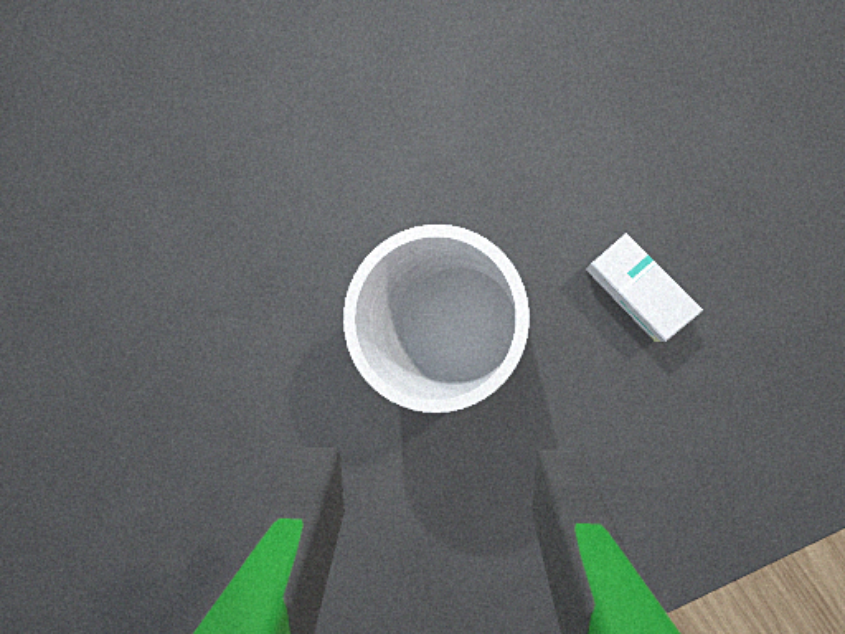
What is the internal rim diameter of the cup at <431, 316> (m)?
0.064 metres
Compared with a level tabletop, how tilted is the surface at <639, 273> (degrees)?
0°
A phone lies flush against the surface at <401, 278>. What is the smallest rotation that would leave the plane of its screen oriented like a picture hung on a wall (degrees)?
0°
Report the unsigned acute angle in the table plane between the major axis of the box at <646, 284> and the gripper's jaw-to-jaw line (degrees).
48°
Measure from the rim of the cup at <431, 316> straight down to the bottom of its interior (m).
0.081 metres
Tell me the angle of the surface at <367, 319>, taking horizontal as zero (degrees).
90°
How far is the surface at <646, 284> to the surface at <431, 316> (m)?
0.111 metres
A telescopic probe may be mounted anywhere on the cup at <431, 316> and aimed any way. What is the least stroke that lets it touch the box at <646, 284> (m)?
0.038 metres
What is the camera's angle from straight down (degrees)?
11°
